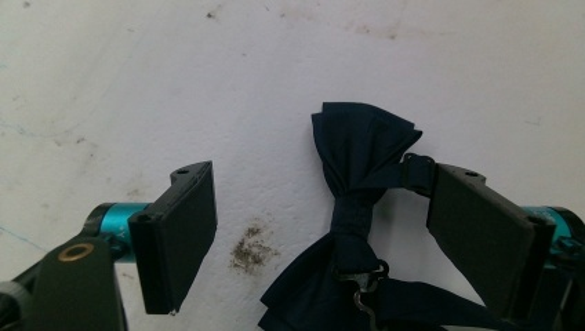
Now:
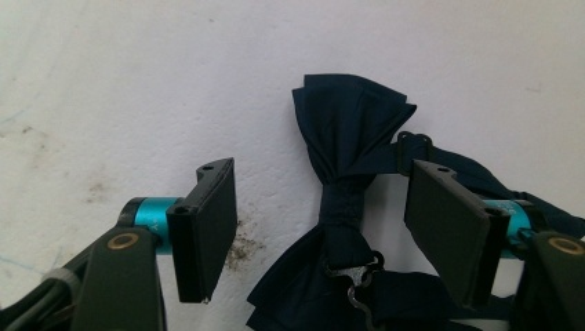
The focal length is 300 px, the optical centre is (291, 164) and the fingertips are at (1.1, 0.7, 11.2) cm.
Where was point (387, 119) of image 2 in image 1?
[395, 142]
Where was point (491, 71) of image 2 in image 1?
[493, 105]
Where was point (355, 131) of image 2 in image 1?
[365, 151]
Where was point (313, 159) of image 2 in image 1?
[327, 174]
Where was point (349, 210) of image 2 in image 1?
[358, 221]
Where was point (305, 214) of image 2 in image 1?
[318, 225]
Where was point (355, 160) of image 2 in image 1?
[365, 176]
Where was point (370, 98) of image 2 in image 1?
[380, 124]
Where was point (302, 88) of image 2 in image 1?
[320, 113]
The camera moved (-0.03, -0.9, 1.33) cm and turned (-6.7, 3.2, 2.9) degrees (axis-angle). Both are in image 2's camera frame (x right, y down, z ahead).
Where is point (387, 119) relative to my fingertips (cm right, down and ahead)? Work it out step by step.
Same point in image 1: (395, 142)
Lens distortion: small
Without the rotation = (395, 142) rotated by (6.7, -3.2, -2.9) degrees = (376, 102)
Parallax in y = 102 - 119 = -17 px
Pixels from centre = 102 - 164 = -62 px
Depth = (focal length × move down - pixels from centre × move ahead) / parallax = (300 × (-0.9) - (-62) × 1.33) / (-17) = (-270 - (-82.46)) / (-17) = -187.54 / (-17) = 11.0 cm
Right of the camera = (x - centre x) × depth / focal length = (387 - 291) × 11.0 / 300 = 3.5 cm
Down from the camera = (y - centre y) × depth / focal length = (119 - 164) × 11.0 / 300 = -1.6 cm
Offset = (right, down, depth) - fingertips = (3.5, -1.6, 11.0) - (1.1, 0.7, 11.2) = (2.4, -2.3, -0.2) cm
Is that point where the fingertips would close? no
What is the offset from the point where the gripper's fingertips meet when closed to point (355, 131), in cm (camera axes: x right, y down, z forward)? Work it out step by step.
Same point in image 1: (365, 151)
Lens distortion: small
Without the rotation = (365, 151) rotated by (6.7, -3.2, -2.9) degrees = (347, 113)
Parallax in y = 113 - 131 = -18 px
Pixels from centre = 113 - 164 = -51 px
Depth = (focal length × move down - pixels from centre × move ahead) / parallax = (300 × (-0.9) - (-51) × 1.33) / (-18) = (-270 - (-67.83)) / (-18) = -202.17 / (-18) = 11.2 cm
Right of the camera = (x - centre x) × depth / focal length = (355 - 291) × 11.2 / 300 = 2.4 cm
Down from the camera = (y - centre y) × depth / focal length = (131 - 164) × 11.2 / 300 = -1.2 cm
Offset = (right, down, depth) - fingertips = (2.4, -1.2, 11.2) - (1.1, 0.7, 11.2) = (1.3, -1.9, 0.0) cm
Is that point where the fingertips would close? no
